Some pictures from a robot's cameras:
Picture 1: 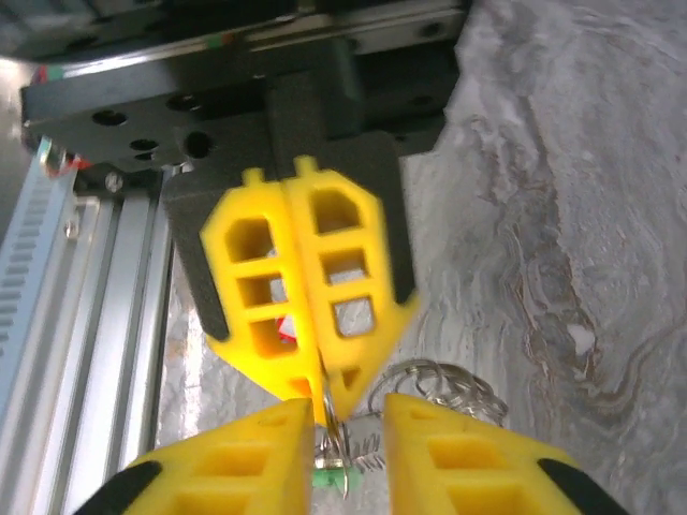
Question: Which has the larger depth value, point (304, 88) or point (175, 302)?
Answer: Point (175, 302).

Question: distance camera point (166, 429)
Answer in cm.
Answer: 26.4 cm.

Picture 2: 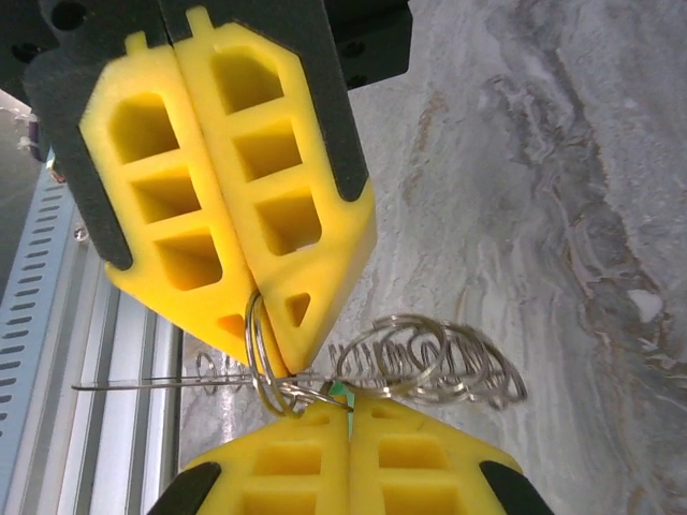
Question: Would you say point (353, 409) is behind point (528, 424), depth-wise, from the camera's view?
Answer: No.

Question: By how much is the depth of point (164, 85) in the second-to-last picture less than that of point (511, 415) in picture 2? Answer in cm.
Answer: 14.4 cm.

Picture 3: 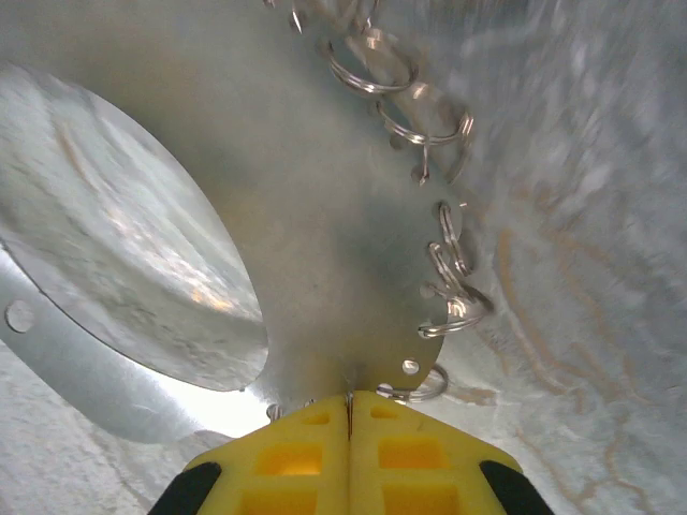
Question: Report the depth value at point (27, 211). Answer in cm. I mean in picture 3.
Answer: 13.0 cm.

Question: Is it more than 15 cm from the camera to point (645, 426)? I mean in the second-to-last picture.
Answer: Yes.

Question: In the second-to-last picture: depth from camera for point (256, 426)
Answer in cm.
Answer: 24.2 cm.

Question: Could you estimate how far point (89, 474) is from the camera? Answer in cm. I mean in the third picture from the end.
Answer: 25.2 cm.

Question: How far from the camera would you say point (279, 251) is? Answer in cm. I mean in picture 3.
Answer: 12.2 cm.

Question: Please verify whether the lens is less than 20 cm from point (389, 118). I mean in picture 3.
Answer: Yes.

